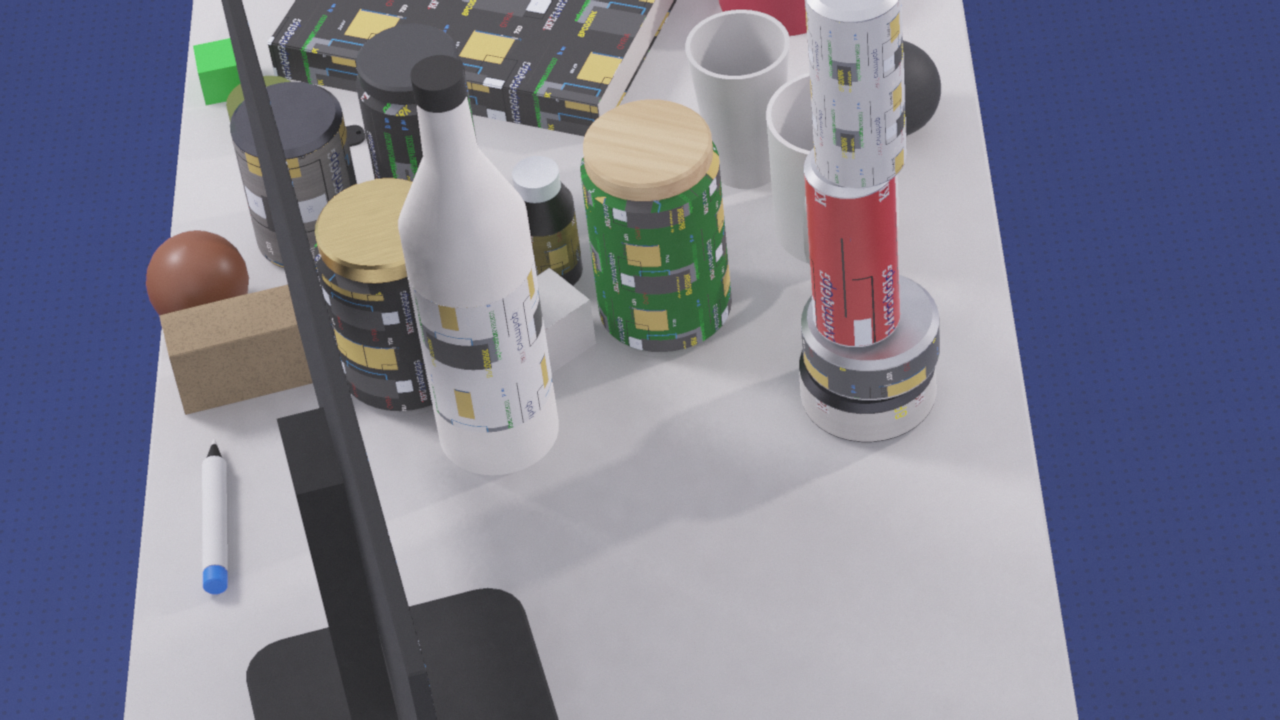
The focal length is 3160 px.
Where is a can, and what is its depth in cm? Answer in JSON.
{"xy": [852, 259], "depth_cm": 186.1}
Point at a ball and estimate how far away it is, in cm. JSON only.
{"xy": [195, 272], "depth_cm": 202.9}
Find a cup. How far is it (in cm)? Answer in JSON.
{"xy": [738, 88], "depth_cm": 204.7}
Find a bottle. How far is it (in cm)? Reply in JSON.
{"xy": [549, 217], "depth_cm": 202.7}
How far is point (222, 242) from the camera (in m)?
2.048
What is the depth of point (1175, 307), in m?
3.146
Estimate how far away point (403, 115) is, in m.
2.011
